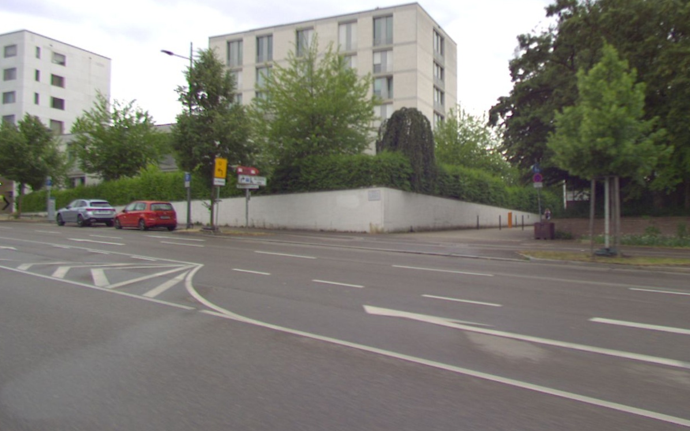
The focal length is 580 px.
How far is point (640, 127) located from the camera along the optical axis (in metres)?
14.5

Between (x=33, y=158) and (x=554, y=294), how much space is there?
43711 millimetres

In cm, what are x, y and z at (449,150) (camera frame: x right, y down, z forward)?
(934, -565, 5063)

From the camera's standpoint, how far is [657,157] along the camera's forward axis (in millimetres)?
14486

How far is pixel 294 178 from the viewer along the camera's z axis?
3343 centimetres

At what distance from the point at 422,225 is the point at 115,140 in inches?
1180

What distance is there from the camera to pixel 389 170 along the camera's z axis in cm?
3000

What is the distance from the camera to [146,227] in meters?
31.0

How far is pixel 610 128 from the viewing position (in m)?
14.3

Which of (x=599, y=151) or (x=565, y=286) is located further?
(x=599, y=151)

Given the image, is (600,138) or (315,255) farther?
(315,255)

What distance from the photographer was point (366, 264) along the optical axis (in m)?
16.3

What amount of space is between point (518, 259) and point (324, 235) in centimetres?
1590

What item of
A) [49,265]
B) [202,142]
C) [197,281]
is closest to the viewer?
[197,281]

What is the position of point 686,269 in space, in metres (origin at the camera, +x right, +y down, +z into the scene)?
(7.84, 1.22, 12.46)

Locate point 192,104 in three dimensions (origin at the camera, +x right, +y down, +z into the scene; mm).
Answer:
(-7445, -5385, 29448)

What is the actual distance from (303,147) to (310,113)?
13.2 feet

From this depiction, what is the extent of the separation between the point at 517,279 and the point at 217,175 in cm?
1876

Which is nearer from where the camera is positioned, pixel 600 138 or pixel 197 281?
pixel 197 281

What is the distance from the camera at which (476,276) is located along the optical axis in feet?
42.1

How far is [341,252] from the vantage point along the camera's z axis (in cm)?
2023

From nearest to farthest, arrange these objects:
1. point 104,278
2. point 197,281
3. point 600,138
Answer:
point 197,281 → point 104,278 → point 600,138

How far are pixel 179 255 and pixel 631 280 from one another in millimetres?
13328
